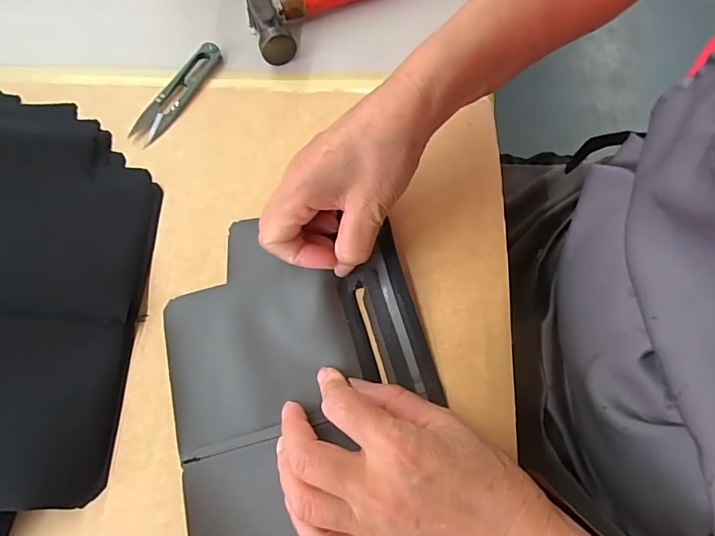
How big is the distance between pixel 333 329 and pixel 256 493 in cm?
10.8

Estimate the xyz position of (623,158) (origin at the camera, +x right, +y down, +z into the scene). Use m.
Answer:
(0.187, -0.077, 0.323)

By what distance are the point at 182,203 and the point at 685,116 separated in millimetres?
311

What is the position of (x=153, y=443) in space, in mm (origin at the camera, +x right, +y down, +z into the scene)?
(-125, 108, 283)

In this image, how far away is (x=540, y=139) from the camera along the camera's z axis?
1.380m

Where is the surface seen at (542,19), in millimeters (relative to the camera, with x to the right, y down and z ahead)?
(110, -148, 274)

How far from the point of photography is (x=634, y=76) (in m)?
1.243

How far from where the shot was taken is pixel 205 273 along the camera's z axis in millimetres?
321

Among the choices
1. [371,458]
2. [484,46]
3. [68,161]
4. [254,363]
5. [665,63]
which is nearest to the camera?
[371,458]

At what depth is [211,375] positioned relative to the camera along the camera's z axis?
0.291 m

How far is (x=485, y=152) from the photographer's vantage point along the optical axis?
343 mm

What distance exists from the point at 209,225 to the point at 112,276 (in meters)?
0.074

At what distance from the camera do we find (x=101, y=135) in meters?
0.359

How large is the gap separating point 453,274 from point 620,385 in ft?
0.382

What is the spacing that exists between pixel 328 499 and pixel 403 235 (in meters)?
0.176

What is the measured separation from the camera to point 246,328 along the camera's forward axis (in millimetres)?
300

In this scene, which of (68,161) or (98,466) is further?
(68,161)

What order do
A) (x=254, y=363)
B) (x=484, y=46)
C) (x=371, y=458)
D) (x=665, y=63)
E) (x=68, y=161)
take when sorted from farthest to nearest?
(x=665, y=63) > (x=68, y=161) > (x=254, y=363) > (x=484, y=46) > (x=371, y=458)

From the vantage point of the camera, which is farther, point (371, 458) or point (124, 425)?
point (124, 425)

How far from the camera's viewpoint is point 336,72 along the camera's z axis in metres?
0.381

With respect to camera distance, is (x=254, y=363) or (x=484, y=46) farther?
(x=254, y=363)

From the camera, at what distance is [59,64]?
391 mm

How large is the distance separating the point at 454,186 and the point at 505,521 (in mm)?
215
